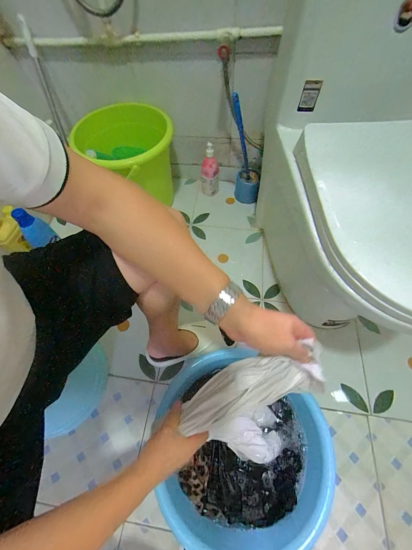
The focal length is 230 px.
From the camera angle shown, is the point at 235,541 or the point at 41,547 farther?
the point at 235,541

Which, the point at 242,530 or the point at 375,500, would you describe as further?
the point at 375,500

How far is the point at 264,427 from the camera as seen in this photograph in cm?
55.9

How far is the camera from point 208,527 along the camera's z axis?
0.455 m

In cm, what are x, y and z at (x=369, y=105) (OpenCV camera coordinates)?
(46.4, -48.1, 64.5)

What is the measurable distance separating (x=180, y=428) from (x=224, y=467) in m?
0.230

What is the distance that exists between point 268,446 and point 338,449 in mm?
199

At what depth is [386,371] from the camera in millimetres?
660

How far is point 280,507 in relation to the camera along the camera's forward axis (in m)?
0.484

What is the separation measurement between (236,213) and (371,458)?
2.884 feet

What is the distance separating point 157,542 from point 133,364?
39.5cm

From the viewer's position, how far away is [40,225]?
73.0cm

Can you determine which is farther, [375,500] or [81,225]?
[375,500]

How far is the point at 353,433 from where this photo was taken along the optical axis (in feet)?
1.963

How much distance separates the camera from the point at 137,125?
2.822ft

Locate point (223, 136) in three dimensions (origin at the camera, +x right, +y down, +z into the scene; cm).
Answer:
(6.9, -54.3, 88.9)

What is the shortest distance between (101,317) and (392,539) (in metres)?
0.807

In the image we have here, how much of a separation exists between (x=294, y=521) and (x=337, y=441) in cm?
22.0

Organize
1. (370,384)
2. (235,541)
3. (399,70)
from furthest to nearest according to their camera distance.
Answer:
1. (370,384)
2. (399,70)
3. (235,541)

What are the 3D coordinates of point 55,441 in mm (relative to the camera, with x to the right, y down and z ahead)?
(-402, 445, 606)

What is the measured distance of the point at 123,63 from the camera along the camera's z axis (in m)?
0.731

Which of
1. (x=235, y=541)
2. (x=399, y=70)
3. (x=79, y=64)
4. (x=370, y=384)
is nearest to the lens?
(x=235, y=541)

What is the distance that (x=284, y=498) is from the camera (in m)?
0.492
